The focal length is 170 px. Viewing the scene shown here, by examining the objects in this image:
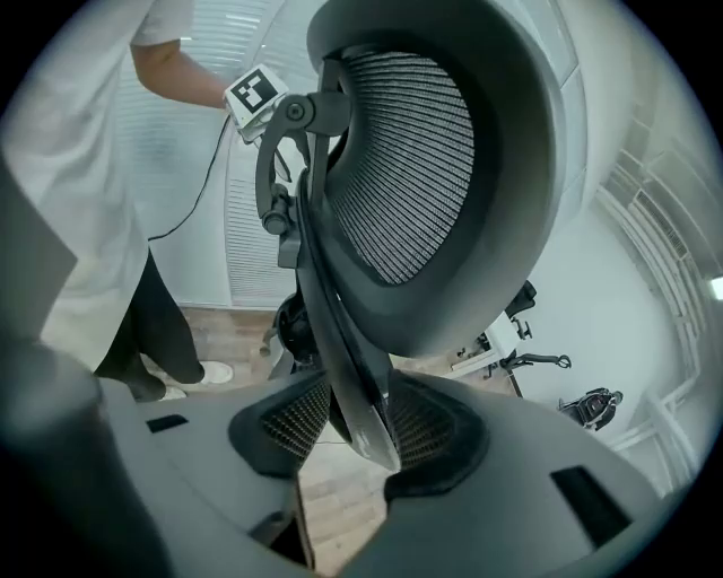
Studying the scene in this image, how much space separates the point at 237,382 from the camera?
0.777 metres

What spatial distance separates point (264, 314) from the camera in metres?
1.116

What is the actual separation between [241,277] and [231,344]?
1.426 feet

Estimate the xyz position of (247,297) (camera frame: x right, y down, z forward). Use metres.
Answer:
(-0.752, 0.074, 0.997)

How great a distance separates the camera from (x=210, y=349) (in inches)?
31.44

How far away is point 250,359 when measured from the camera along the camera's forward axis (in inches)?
35.08

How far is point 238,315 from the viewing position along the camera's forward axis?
101.4cm

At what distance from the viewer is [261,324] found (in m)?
1.060

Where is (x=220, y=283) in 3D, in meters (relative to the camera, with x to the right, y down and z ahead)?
(-0.844, -0.014, 0.847)

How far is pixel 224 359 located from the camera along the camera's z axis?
2.659 feet

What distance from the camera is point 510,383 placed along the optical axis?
1.996 metres

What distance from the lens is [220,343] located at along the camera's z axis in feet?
2.793

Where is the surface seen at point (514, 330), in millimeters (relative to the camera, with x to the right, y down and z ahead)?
(1374, 398, 1218)
